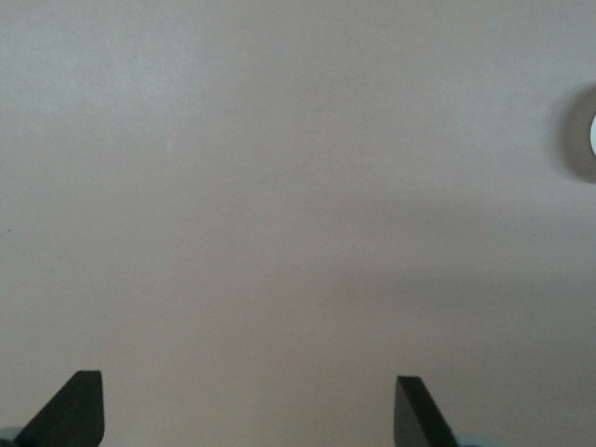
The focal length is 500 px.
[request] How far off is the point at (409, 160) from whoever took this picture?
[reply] 60.3 centimetres
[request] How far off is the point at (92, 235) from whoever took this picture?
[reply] 60.2 centimetres
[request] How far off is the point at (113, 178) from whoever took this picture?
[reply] 59.1 centimetres
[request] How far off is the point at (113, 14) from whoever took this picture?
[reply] 55.9 centimetres
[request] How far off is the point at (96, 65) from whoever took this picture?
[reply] 56.8 centimetres
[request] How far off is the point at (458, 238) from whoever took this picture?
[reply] 62.2 centimetres
